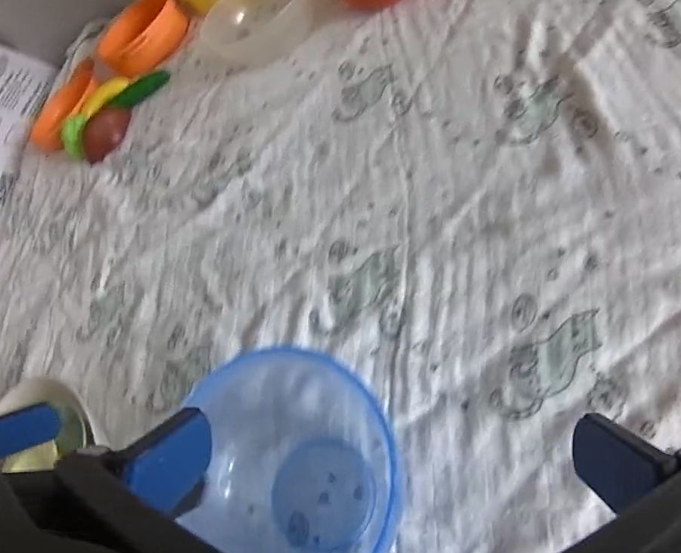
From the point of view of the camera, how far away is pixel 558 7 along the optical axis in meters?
0.285

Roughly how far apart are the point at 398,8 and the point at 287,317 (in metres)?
0.222

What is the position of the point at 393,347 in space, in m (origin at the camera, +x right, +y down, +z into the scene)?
(0.022, 0.031, 0.241)

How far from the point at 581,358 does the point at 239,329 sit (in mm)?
167

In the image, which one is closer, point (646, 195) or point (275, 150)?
point (646, 195)

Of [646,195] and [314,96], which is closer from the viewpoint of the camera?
[646,195]

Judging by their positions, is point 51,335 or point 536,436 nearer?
point 536,436

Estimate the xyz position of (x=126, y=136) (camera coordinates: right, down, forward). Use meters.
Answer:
(-0.181, -0.116, 0.439)

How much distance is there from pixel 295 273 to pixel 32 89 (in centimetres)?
61.6

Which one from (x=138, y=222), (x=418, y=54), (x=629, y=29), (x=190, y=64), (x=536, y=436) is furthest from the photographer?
(x=190, y=64)

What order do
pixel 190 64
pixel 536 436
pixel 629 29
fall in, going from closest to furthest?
pixel 536 436, pixel 629 29, pixel 190 64

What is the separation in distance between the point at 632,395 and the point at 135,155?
1.250ft

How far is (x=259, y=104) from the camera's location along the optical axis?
0.363 metres

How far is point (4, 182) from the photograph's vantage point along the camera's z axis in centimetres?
58.5

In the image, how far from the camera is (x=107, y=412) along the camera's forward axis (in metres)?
0.308

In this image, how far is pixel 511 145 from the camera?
0.260 m

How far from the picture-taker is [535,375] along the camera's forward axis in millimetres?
205

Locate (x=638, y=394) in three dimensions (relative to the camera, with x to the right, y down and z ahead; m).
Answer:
(0.108, 0.043, 0.182)

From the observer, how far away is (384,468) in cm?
21.7

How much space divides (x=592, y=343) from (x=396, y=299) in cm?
8.9

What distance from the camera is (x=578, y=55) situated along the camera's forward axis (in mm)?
263

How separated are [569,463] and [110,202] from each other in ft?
1.171

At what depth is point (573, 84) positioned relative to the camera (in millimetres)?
257
